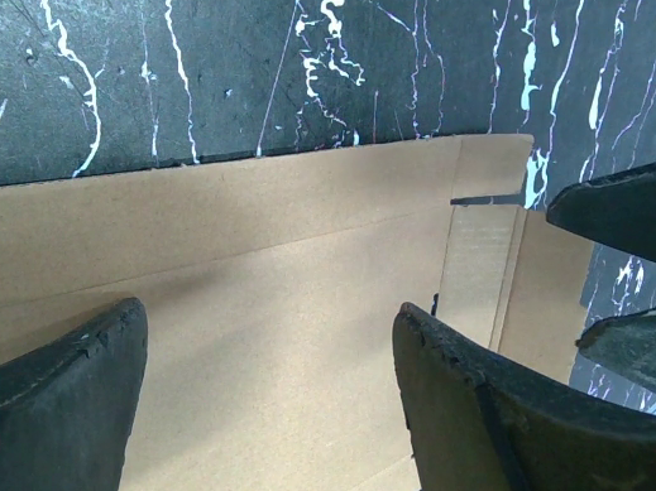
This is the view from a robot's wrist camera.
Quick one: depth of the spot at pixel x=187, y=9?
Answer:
Around 0.131 metres.
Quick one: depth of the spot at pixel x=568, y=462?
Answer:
Around 0.064 metres.
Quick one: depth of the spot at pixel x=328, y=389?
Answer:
Around 0.215 metres.
